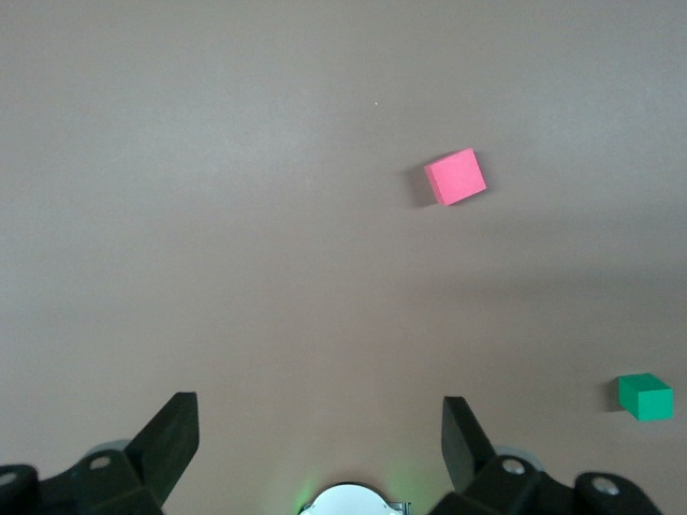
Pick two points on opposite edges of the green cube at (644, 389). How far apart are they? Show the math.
Real size ~ 7.0 cm
Edge pixels: (643, 373), (648, 419)
Size in pixels = sqrt((648 - 643)**2 + (419 - 373)**2) = 46 px
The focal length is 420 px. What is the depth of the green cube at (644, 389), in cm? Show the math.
Depth = focal length * real size / size in pixels = 420 * 7.0 / 46 = 63.9 cm
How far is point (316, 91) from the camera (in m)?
0.60
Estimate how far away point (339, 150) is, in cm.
61.6
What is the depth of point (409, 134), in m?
0.60
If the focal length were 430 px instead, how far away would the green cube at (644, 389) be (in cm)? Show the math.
Depth = focal length * real size / size in pixels = 430 * 7.0 / 46 = 65.4 cm
